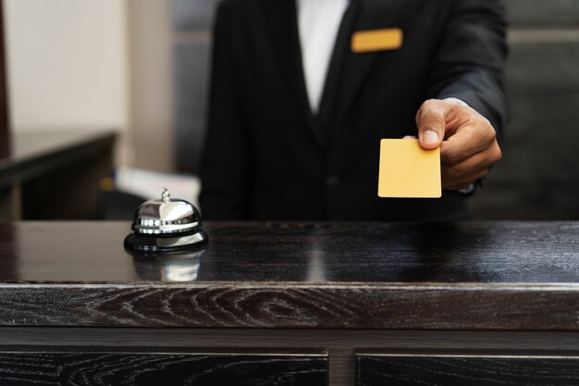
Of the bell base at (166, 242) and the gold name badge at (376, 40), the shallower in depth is the bell base.
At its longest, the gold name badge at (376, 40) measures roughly 81 mm.
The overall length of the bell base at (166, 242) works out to 77 mm.
